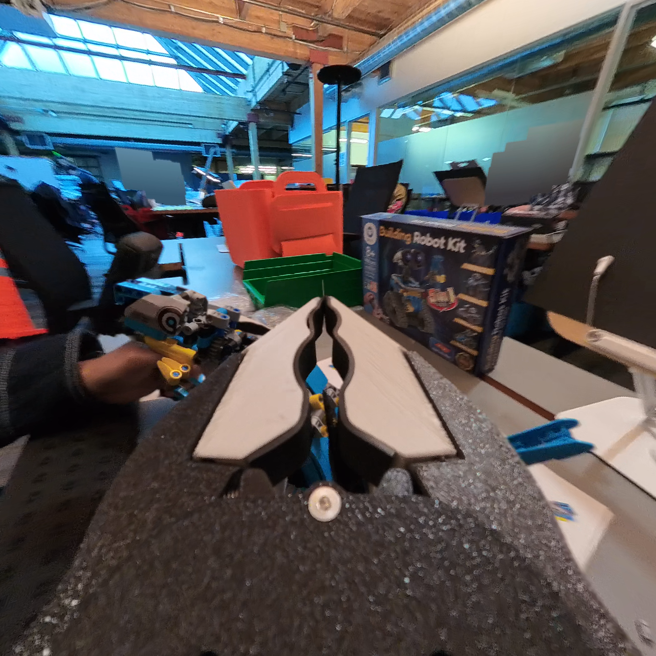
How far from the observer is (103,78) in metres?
4.638

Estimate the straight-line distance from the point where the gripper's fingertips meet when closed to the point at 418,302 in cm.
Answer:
39.9

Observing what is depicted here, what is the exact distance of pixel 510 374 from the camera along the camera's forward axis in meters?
0.454

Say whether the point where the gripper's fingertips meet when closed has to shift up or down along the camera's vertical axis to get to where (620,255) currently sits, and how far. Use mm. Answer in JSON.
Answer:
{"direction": "up", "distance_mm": 63}

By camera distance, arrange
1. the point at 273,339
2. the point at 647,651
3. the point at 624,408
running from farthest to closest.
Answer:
the point at 624,408 > the point at 647,651 > the point at 273,339

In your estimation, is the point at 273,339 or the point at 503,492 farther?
the point at 273,339

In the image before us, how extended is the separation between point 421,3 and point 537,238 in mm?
4896

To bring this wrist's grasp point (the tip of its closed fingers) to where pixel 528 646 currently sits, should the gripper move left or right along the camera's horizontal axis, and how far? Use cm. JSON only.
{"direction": "right", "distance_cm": 2.8}

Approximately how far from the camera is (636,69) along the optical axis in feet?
8.805

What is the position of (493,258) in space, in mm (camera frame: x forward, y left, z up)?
(361, -217, 92)

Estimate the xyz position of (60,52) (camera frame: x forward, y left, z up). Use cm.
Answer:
(426.3, 414.6, 426.8)

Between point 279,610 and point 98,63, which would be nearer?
point 279,610

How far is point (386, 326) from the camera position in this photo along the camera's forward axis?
0.619 meters

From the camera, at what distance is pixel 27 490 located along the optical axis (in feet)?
0.814

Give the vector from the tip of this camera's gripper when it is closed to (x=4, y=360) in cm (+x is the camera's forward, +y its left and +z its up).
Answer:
(14.0, 34.2, -4.9)

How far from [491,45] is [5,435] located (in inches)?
205.78

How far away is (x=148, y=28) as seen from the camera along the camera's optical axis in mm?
3652

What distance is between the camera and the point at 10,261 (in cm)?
84.8

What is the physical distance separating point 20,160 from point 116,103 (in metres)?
1.853

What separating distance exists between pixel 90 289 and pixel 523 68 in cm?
495.6

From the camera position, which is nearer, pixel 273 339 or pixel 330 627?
pixel 330 627

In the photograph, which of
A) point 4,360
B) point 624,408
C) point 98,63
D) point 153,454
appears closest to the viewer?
point 153,454

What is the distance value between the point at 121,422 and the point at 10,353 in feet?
0.438

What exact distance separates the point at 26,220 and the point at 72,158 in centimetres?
585.1

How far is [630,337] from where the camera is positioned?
0.895 ft

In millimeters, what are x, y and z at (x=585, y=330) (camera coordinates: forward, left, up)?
(309, -289, -3)

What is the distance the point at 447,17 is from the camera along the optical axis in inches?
117.38
